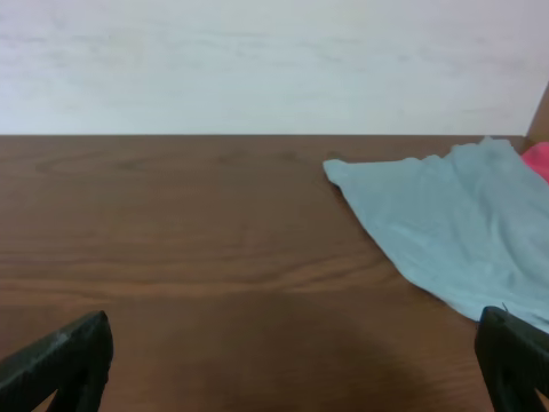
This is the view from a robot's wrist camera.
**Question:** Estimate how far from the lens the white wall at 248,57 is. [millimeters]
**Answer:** 529 millimeters

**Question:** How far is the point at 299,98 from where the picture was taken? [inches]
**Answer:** 22.2 inches

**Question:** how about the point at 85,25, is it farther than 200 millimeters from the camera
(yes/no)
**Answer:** Yes

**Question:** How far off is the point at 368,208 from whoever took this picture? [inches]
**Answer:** 16.5 inches

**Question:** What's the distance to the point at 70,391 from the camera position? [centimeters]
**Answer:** 8.5 centimeters

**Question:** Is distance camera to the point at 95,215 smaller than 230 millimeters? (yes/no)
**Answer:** No

